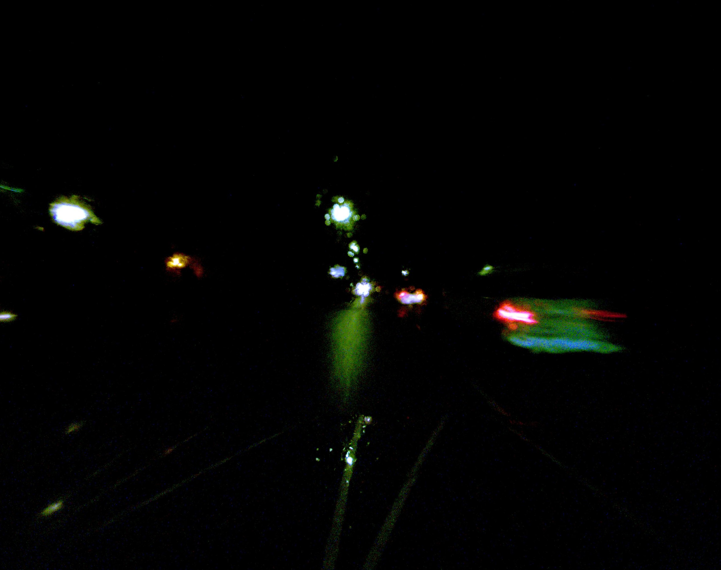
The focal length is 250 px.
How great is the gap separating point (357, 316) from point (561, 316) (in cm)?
1005

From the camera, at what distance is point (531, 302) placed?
4386mm

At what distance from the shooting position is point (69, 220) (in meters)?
3.83

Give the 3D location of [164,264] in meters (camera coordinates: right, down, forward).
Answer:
(-23.62, -2.80, 30.33)

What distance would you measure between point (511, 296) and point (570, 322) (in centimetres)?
126

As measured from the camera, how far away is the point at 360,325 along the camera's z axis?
10638 millimetres

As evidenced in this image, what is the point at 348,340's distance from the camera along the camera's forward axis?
7.81 meters

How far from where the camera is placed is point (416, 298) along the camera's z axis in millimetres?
19194

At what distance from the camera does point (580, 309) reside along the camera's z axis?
13.4 feet

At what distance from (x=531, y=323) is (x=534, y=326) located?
0.22 ft

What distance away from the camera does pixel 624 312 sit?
408 centimetres

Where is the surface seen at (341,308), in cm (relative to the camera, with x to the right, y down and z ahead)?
(-145, 147, 1790)

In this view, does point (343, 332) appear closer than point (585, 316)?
No

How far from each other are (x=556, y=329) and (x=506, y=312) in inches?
41.4

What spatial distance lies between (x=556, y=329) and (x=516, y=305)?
807mm

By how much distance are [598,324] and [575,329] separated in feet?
1.21

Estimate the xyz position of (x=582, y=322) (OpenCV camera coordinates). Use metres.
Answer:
(3.50, 0.54, 4.02)

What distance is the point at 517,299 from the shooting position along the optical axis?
5395mm

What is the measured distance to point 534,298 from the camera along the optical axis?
14.2ft
